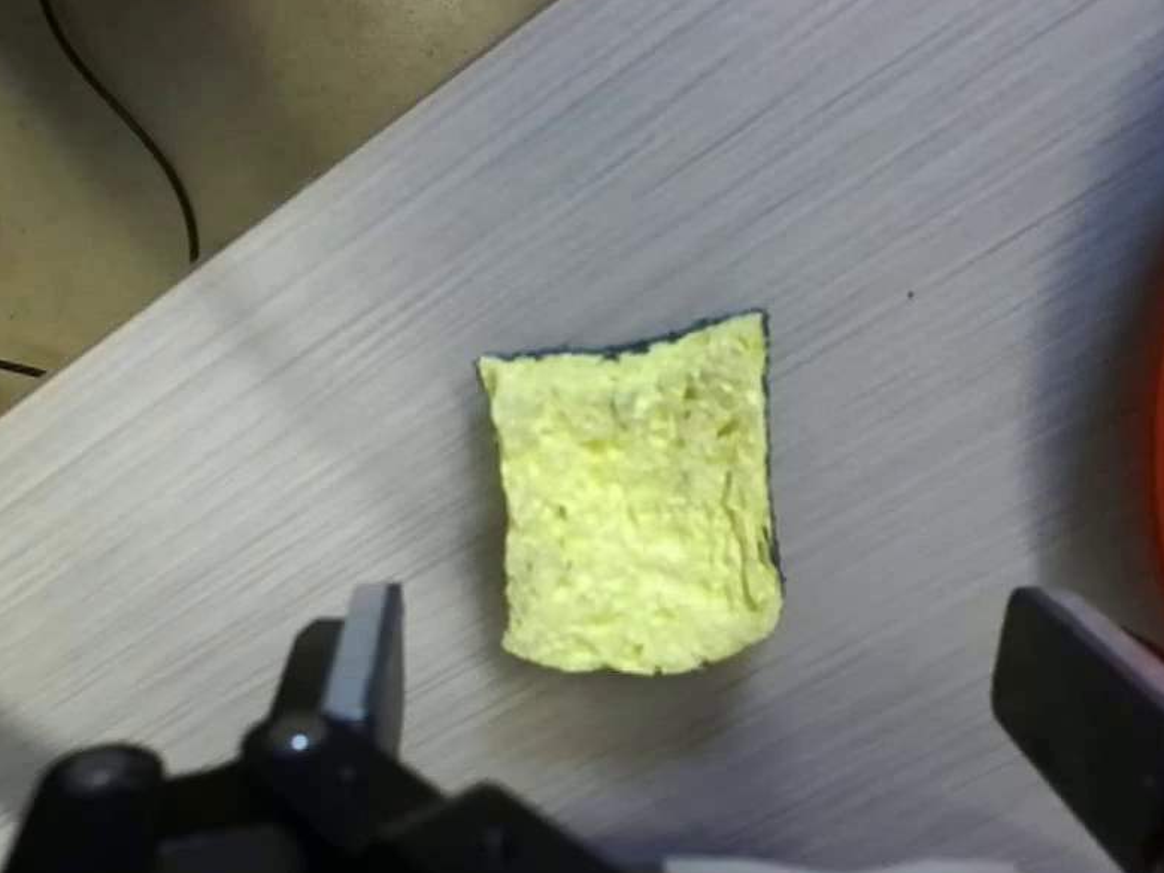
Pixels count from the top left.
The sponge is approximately 1.9in in width.
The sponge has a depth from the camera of 7.9in.
